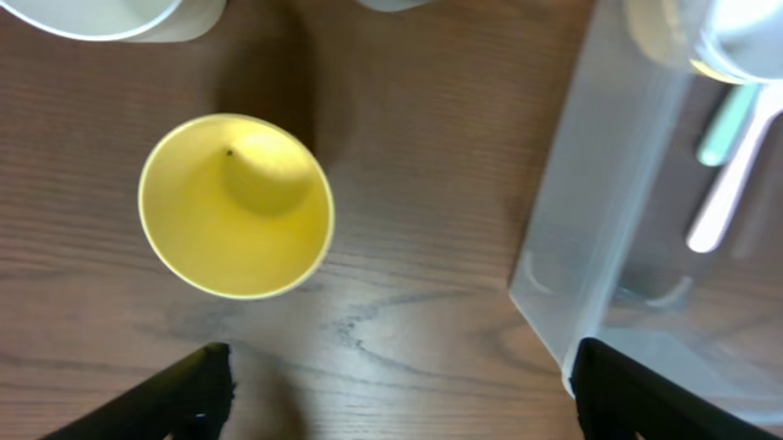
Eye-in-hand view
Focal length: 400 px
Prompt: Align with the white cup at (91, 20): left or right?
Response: Left.

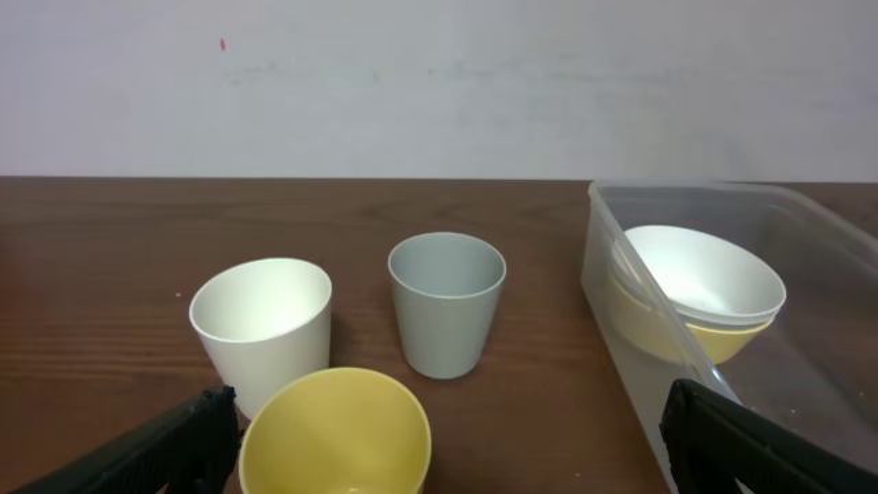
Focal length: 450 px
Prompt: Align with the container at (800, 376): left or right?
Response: Right.

